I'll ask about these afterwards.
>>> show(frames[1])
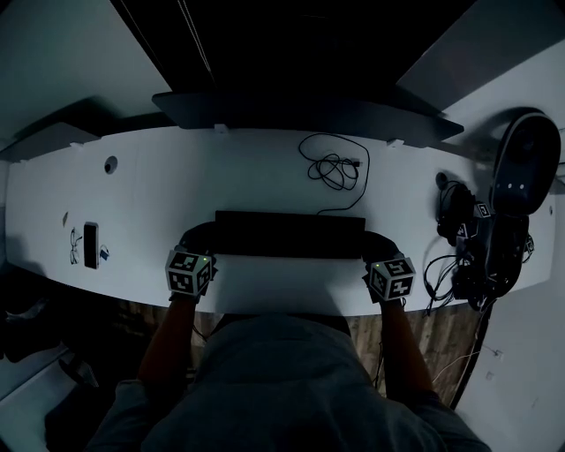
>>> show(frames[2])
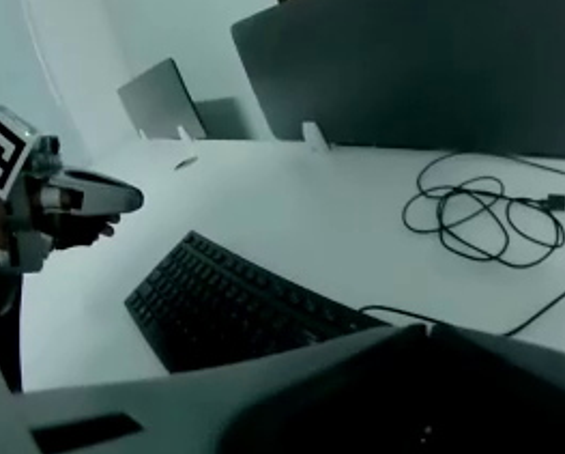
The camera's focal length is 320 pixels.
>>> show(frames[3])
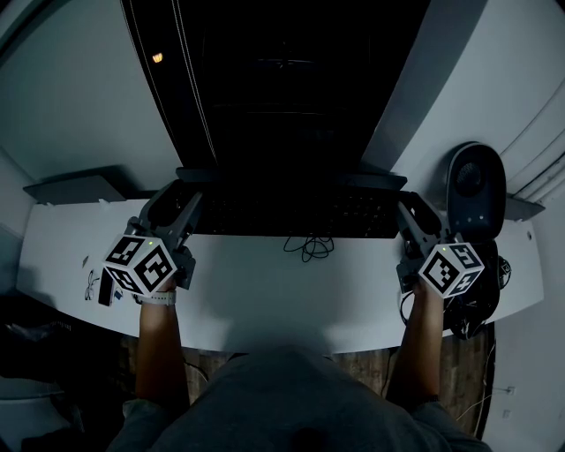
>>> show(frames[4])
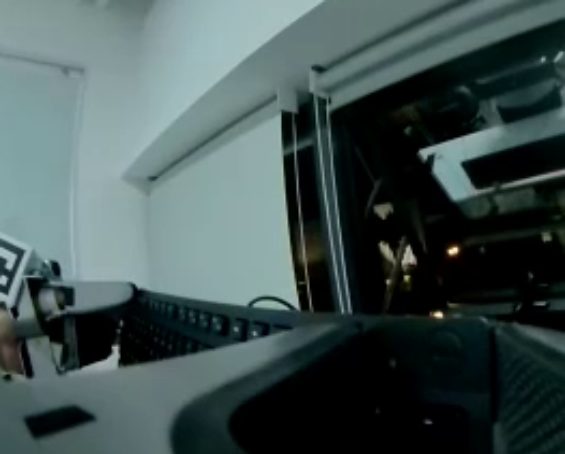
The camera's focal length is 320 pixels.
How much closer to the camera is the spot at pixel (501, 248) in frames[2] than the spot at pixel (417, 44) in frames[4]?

35.4 centimetres

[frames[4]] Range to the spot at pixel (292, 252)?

About 90.9 centimetres

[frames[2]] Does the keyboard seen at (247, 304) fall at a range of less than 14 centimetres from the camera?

No

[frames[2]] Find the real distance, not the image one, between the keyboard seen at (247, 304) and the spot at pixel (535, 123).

About 34.8 centimetres

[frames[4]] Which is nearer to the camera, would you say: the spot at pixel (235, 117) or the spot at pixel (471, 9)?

The spot at pixel (471, 9)

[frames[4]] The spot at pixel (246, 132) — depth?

About 109.5 centimetres

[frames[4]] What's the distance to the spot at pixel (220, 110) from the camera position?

About 110.0 centimetres

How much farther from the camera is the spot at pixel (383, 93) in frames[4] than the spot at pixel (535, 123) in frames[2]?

47.1 centimetres

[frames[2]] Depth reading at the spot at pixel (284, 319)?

About 27.6 centimetres

